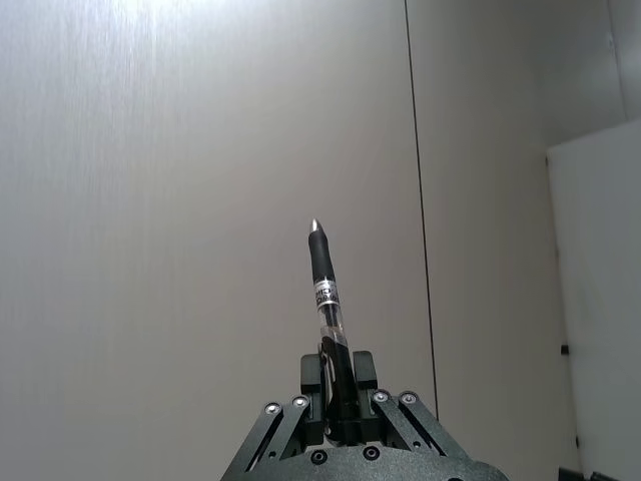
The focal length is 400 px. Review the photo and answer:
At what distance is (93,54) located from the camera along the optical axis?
37.4cm

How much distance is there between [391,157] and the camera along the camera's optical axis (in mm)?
597

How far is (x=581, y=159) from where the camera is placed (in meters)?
0.853

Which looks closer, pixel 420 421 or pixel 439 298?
pixel 420 421

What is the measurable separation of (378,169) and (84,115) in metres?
0.370

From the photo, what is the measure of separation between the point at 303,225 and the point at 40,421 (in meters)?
0.311

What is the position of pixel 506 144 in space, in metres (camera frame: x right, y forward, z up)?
(0.375, 0.799, 0.183)

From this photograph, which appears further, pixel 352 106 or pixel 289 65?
pixel 352 106

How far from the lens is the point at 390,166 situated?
1.943 ft

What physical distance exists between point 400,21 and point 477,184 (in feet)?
1.028

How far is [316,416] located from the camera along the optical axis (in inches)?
5.73

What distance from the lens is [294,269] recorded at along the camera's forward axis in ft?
1.542

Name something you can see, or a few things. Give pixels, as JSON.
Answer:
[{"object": "black pen", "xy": [329, 300]}]

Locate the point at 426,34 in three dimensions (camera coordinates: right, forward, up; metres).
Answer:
(0.185, 0.699, 0.357)

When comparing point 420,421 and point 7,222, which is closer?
point 420,421

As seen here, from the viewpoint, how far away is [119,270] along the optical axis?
1.185 ft

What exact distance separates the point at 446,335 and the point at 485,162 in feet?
1.126

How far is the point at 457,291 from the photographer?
0.636 m
